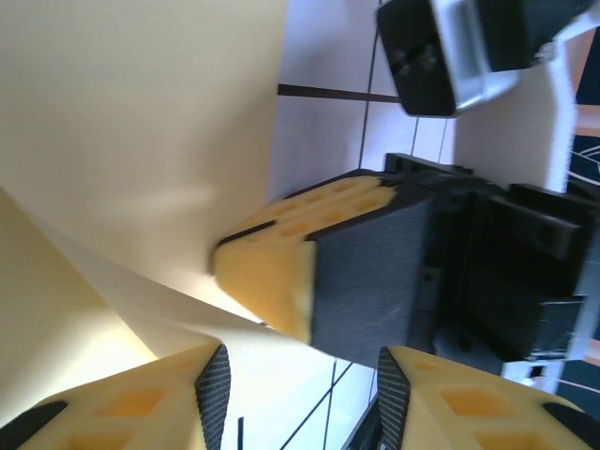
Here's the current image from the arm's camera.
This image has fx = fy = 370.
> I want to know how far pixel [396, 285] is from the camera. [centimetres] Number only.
11.2
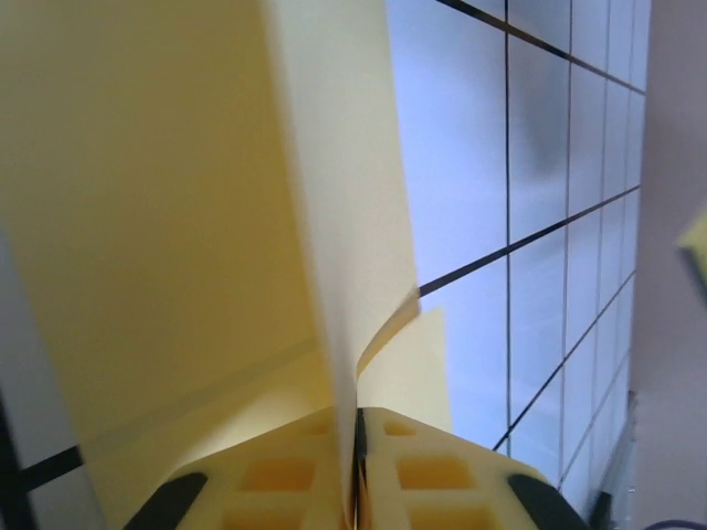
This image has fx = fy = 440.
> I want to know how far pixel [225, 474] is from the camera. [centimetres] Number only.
6.4
